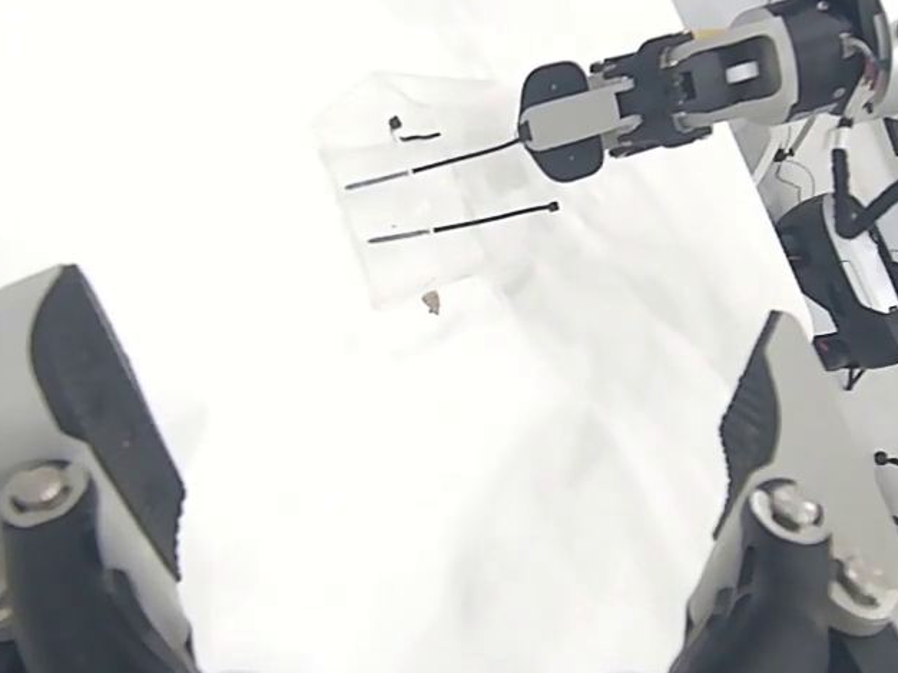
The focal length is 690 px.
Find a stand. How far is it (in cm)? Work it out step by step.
Location: (421, 98)
Endpoints: (373, 75), (485, 267)
Size in the image = sqrt((485 - 373)^2 + (267 - 75)^2) = 222 px
True size ≈ 11.5 cm
Depth = focal length * true size / size in the image = 690 * 11.5 / 222 = 35.7 cm
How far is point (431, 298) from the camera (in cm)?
32.9
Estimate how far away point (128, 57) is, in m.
0.250
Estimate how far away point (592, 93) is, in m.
0.322
